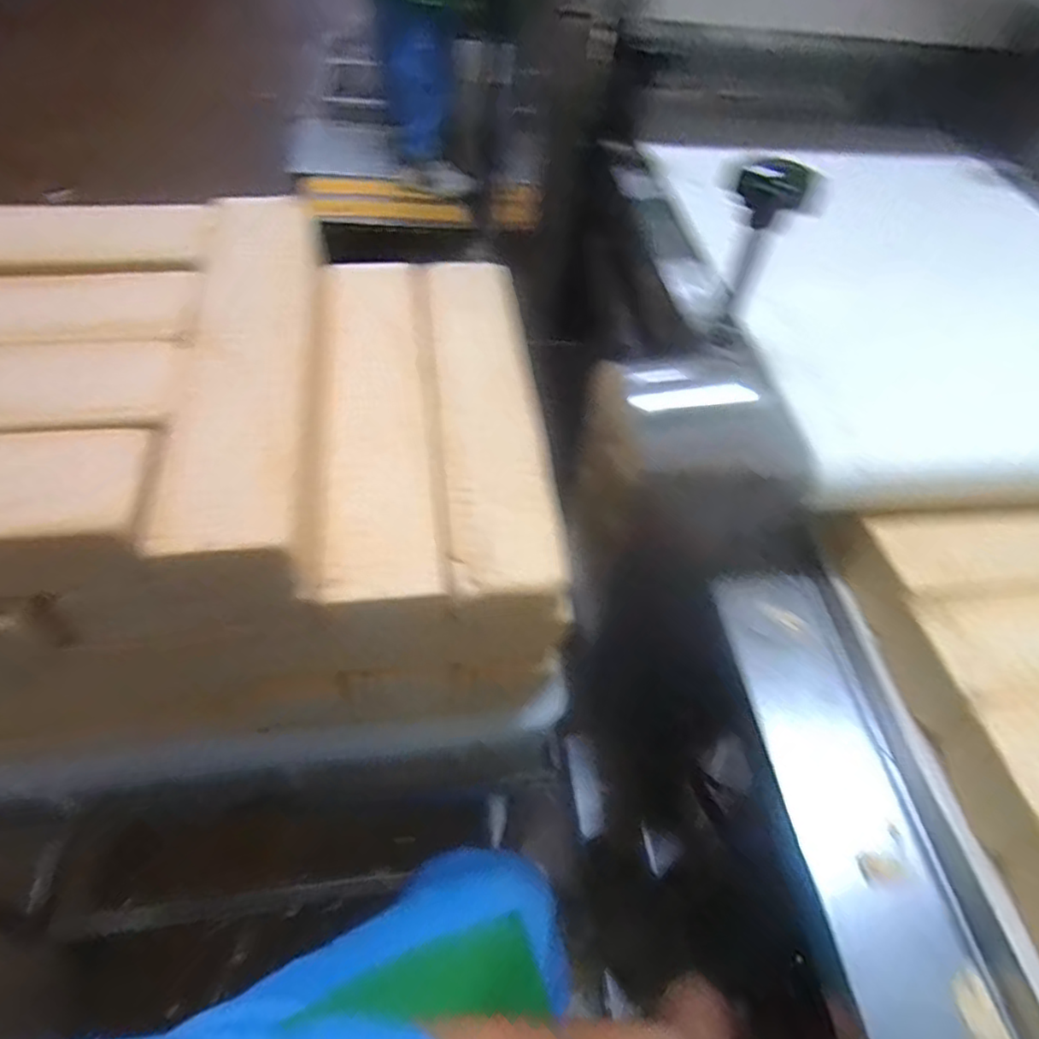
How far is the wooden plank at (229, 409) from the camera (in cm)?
45.9
